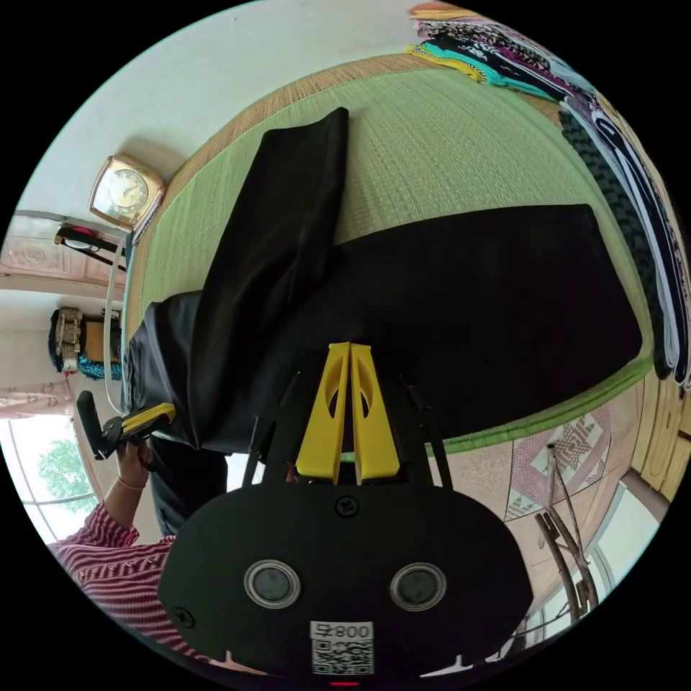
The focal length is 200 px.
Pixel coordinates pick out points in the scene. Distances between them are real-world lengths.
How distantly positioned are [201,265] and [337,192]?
0.969 ft

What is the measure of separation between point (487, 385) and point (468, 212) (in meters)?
0.17

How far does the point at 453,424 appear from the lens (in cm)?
16.6

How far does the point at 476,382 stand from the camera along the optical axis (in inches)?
6.27

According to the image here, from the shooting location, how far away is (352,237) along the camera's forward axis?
0.21 metres

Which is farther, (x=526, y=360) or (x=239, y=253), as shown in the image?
(x=239, y=253)

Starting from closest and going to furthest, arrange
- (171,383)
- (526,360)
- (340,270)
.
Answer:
(526,360), (340,270), (171,383)

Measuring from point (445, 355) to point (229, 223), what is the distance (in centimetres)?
34.0

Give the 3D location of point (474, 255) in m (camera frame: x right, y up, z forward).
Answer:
(0.118, 0.090, 0.158)

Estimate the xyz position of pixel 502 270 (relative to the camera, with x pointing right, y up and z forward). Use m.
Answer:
(0.143, 0.075, 0.149)

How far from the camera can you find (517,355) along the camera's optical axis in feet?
0.48

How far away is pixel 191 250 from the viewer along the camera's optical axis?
336mm

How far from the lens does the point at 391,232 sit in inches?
7.35

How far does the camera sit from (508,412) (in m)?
0.15

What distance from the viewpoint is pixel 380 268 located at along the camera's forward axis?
0.19 m

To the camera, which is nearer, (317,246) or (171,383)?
(317,246)

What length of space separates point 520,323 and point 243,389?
1.031 feet

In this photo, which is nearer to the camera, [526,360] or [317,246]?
[526,360]

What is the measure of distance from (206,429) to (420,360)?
0.31m

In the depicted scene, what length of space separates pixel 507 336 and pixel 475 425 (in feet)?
0.28

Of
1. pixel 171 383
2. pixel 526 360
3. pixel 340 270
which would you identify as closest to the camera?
pixel 526 360

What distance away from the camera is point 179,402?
0.28 meters

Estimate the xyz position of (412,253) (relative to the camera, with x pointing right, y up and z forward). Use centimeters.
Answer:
(6.1, 9.3, 17.8)
